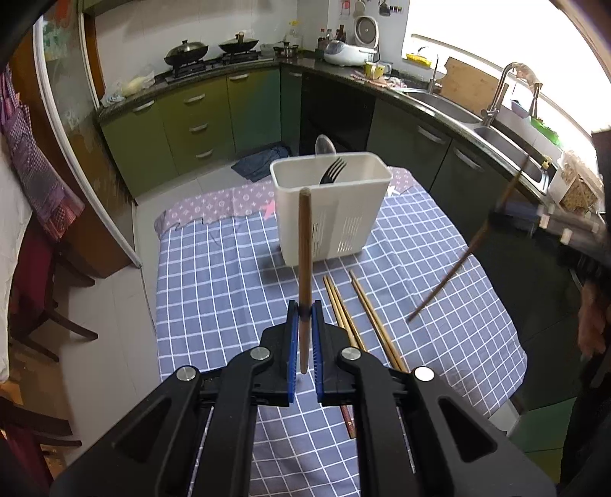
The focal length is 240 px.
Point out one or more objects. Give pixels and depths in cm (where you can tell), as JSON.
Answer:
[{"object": "tabletop", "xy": [214, 275], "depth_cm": 35.9}, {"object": "blue checked cloth", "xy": [438, 306], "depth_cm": 33.7}, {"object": "white holder", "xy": [332, 213], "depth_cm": 29.0}, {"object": "clear spoon", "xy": [325, 145]}, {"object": "brown chopstick", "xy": [304, 267]}, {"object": "dark fork", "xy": [333, 171], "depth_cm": 28.5}]

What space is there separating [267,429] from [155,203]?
1759 millimetres

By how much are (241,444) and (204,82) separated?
65.77 inches

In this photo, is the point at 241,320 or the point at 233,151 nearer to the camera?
the point at 241,320

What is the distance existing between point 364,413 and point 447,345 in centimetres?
34.4

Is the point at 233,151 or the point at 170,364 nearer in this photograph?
the point at 170,364

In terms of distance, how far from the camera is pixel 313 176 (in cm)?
30.0

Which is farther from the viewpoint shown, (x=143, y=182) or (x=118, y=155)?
(x=143, y=182)

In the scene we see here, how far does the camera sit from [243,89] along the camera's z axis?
1.306 m

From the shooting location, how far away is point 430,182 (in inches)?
33.79

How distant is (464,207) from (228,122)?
1.556 meters

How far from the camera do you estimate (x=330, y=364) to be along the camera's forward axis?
7.4 centimetres

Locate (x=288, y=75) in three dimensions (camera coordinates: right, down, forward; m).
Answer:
(-0.099, -1.187, 1.277)

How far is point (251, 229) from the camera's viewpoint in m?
0.417

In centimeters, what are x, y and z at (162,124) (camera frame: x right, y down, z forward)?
(-91.7, -82.1, 116.8)

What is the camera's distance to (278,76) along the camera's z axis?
134.8cm

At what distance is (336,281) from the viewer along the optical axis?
36.1 cm

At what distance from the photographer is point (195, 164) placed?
5.150 ft
